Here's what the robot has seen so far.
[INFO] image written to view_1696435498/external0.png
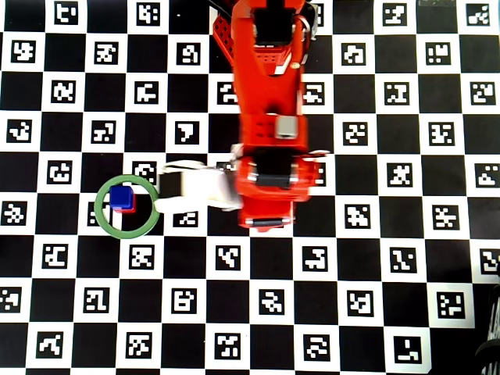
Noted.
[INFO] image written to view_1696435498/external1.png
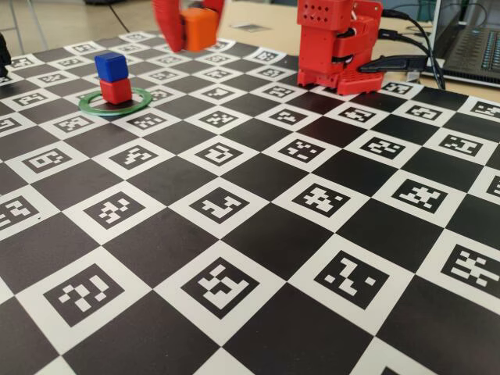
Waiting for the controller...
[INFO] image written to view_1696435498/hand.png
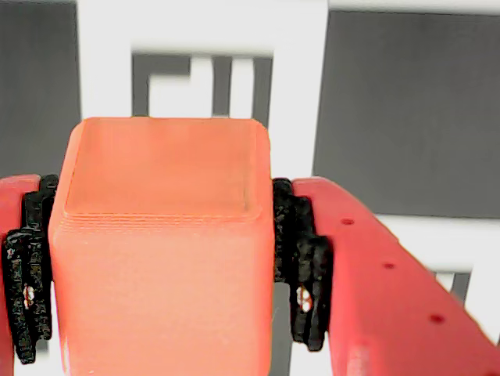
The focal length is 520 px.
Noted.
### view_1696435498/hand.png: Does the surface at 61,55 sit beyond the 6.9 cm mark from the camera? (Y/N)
Y

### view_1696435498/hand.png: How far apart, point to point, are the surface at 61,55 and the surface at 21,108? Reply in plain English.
The estimated distance from the surface at 21,108 to the surface at 61,55 is 2.1 cm.

